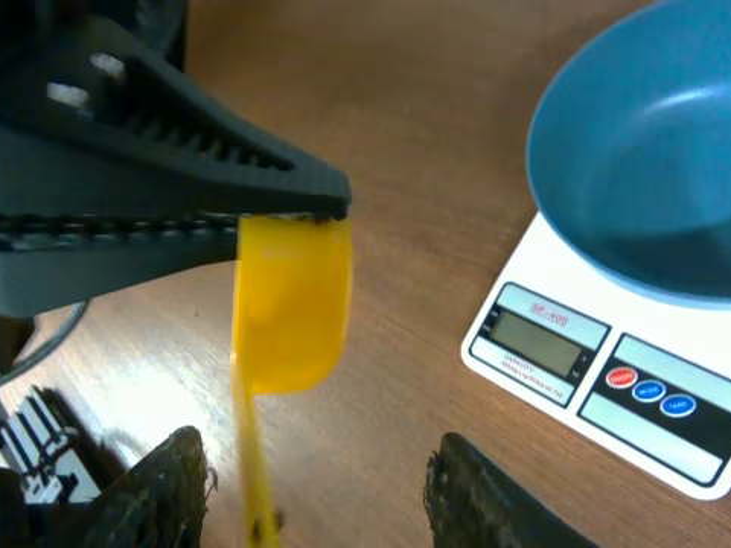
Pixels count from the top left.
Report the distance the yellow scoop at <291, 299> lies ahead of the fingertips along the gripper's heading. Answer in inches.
approximately 1.2 in

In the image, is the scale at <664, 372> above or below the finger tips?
above

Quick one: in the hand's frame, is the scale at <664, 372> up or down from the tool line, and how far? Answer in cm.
down 9.1 cm

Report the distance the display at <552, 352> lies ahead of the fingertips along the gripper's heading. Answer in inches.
approximately 7.3 in

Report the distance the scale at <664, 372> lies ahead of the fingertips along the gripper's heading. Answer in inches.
approximately 6.0 in

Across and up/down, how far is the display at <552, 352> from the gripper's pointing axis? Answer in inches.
right 5.5 in, then down 3.9 in

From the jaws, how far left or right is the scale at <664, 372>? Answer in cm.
right 18.7 cm

